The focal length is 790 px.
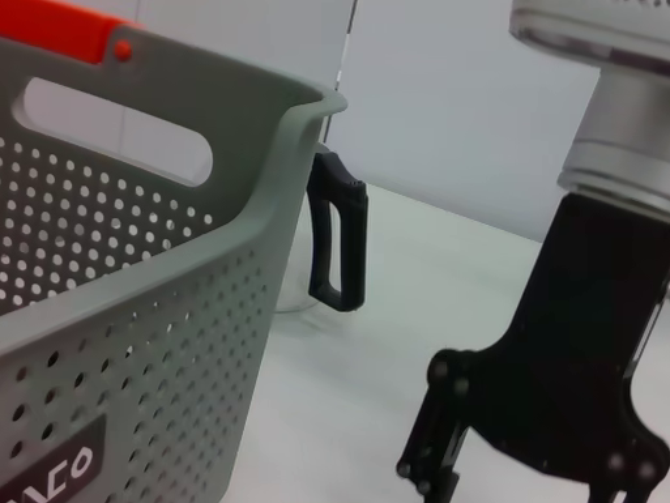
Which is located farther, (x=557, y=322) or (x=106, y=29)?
(x=106, y=29)

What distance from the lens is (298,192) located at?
0.303 metres

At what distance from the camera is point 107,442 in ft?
0.758

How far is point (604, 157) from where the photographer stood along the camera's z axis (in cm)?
26.3

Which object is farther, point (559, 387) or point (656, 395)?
point (656, 395)

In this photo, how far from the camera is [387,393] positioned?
502mm

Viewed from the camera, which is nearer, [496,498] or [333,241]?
[496,498]

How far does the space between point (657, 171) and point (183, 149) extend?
524 millimetres

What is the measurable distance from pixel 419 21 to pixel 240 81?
1.956 feet

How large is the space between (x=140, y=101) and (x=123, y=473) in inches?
7.44

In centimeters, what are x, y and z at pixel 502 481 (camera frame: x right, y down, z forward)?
(9.3, 12.8, 44.1)

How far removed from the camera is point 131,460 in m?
0.250

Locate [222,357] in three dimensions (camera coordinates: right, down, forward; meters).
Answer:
(-0.041, 0.039, 0.292)

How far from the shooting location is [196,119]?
0.364 m

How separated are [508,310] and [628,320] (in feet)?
1.396

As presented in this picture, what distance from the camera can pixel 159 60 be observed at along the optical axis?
366mm

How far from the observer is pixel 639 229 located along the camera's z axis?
0.257m

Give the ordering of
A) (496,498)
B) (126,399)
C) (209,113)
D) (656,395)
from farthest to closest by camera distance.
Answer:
(656,395) → (496,498) → (209,113) → (126,399)

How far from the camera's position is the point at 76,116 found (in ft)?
1.926

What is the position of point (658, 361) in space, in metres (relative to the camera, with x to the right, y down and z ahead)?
(0.267, 0.091, 0.654)

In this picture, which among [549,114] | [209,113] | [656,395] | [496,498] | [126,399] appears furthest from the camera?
[549,114]

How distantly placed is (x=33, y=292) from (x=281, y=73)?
0.599 feet

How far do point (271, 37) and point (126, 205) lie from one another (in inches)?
17.32
